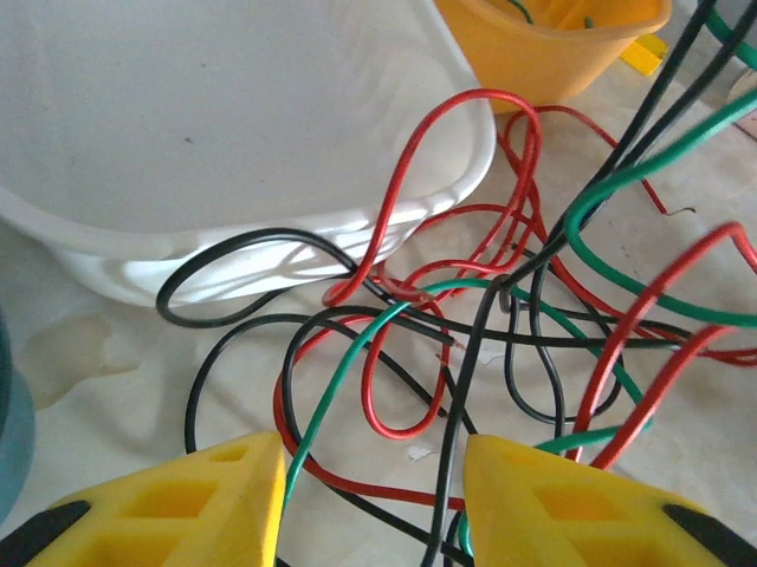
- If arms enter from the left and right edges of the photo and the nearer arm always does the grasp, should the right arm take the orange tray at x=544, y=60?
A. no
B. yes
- B
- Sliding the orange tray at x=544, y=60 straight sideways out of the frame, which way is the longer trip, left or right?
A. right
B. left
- B
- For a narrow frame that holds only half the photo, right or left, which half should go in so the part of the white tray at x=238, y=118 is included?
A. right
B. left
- B
